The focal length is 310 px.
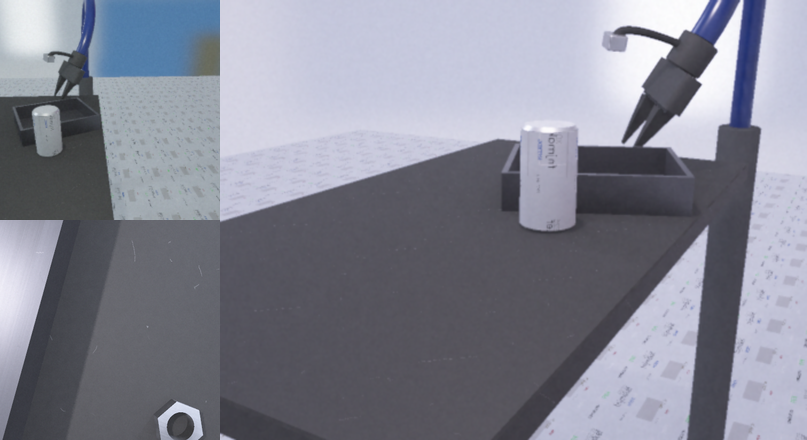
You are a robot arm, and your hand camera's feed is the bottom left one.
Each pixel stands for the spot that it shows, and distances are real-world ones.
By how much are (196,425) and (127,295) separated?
0.091m

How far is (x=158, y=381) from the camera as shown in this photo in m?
0.192

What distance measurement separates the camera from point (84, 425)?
18.7 cm

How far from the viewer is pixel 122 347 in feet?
0.632

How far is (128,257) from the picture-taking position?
19.9cm

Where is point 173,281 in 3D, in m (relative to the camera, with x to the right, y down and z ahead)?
(0.042, -0.032, 0.199)

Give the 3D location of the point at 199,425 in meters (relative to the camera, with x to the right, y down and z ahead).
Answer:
(0.053, 0.057, 0.177)

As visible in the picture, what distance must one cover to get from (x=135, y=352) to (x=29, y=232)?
9.7cm

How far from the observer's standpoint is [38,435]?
0.185m

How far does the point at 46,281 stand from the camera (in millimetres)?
144

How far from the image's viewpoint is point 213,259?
20.2 centimetres

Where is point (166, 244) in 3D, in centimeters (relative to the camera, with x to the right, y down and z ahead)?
(3.7, -5.7, 20.1)

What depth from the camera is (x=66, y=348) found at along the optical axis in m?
0.191

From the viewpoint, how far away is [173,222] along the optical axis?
0.203 m
